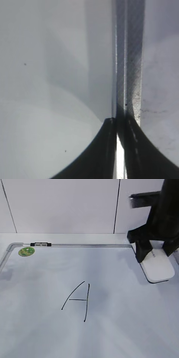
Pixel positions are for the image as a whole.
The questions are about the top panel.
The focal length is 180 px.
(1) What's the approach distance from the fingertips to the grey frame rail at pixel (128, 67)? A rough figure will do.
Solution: 1 cm
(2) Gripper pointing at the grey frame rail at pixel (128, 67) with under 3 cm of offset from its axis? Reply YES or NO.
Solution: NO
